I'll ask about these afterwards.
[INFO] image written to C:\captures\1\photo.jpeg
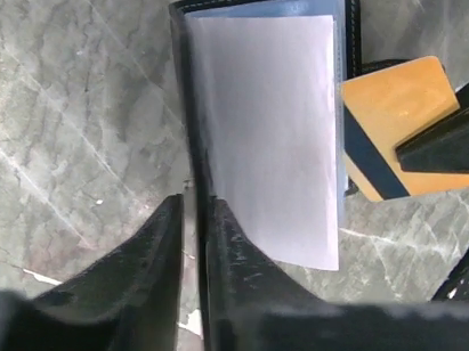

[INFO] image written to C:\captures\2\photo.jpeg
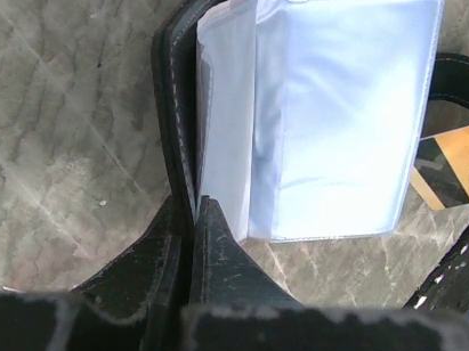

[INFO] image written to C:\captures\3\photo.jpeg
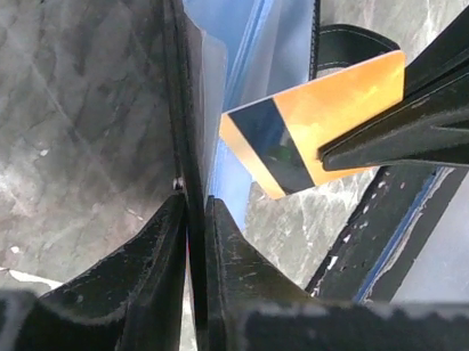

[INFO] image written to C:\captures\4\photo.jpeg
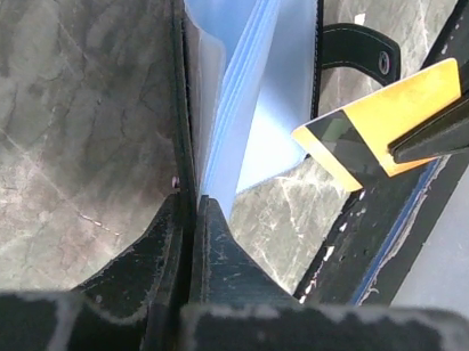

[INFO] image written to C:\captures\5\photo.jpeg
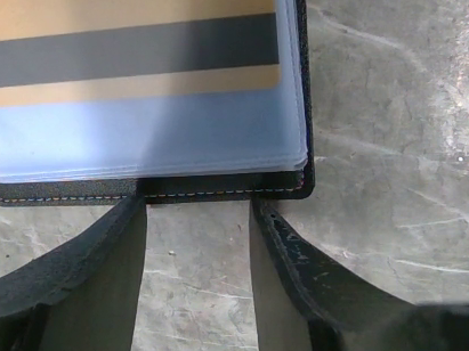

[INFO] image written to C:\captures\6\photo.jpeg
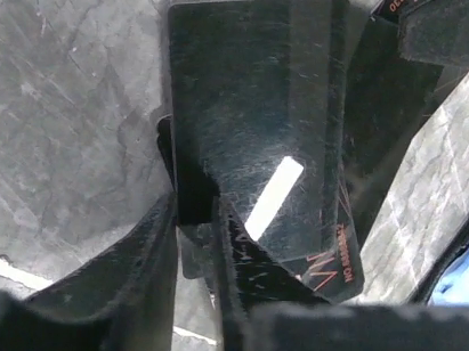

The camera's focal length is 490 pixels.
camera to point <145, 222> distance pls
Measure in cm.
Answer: 11.7
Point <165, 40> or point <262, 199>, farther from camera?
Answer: point <262, 199>
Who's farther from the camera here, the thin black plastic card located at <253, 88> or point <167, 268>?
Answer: thin black plastic card located at <253, 88>
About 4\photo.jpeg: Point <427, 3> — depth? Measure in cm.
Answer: 27.4
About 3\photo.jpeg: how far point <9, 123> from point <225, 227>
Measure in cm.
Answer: 8.1
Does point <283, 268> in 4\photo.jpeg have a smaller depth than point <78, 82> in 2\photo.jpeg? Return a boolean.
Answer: False
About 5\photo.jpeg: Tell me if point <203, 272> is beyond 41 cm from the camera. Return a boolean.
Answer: False
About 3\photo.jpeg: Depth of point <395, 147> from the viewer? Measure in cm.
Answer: 16.2
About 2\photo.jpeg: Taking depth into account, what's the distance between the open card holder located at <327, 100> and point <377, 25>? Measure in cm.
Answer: 2.9
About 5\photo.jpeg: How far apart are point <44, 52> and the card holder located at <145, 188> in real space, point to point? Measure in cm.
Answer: 4.7
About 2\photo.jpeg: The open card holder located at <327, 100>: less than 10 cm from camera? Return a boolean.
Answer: False
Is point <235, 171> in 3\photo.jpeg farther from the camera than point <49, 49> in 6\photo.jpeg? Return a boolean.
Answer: True
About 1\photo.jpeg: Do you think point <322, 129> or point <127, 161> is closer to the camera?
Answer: point <322, 129>
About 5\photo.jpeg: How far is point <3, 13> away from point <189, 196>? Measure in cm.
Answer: 7.1
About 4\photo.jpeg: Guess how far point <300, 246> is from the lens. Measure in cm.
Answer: 28.6
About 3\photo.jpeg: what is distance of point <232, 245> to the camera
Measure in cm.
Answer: 10.3
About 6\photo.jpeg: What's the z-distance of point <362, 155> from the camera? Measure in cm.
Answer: 17.4
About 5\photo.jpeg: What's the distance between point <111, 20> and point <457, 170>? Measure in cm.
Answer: 10.2
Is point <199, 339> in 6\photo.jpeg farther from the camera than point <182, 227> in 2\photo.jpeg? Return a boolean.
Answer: True
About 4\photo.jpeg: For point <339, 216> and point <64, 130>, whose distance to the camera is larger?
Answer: point <339, 216>
